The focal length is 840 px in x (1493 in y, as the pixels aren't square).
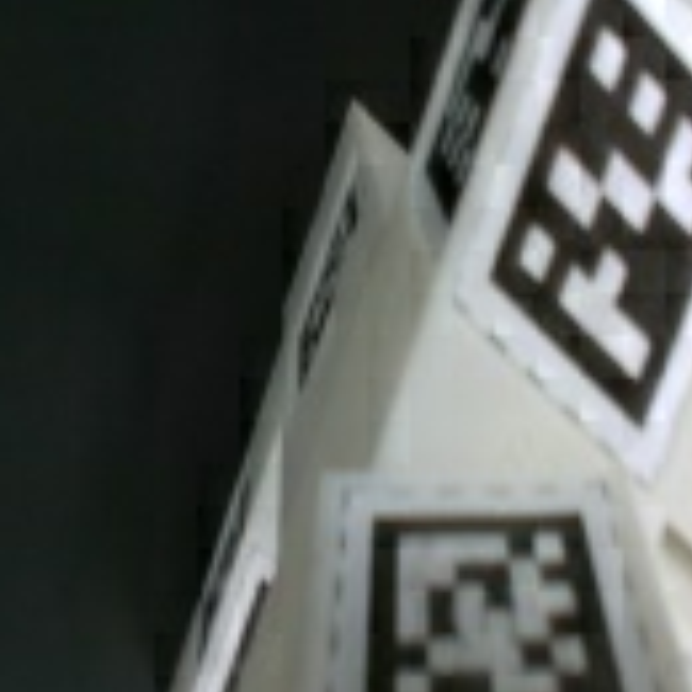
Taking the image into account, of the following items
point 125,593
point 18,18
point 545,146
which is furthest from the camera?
point 125,593

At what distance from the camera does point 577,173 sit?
3.42 inches

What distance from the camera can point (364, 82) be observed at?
0.592 feet

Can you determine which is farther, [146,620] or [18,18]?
[146,620]

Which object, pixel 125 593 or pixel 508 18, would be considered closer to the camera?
pixel 508 18

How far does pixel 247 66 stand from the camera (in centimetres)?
17.9

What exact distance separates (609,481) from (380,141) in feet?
0.31

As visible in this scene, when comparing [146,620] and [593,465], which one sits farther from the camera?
[146,620]

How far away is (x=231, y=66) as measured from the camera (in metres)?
0.18

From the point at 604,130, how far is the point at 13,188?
0.438 ft

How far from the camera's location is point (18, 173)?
0.18 m

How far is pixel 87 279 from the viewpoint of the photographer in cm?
18.4

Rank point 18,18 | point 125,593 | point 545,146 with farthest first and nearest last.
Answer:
point 125,593
point 18,18
point 545,146

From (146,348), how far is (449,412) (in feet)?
0.36

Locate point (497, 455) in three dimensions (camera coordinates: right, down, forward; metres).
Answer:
(0.017, 0.007, 0.092)

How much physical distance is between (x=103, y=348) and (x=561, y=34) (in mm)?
127

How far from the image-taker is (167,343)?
0.616 ft

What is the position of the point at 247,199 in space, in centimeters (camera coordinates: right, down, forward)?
(-2.1, -1.8, 18.3)

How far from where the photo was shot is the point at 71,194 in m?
0.18

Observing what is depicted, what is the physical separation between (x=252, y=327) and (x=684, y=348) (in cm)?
11.4

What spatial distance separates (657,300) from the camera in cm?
8.9

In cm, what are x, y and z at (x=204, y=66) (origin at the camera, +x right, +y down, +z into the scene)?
(-2.9, -3.3, 17.8)
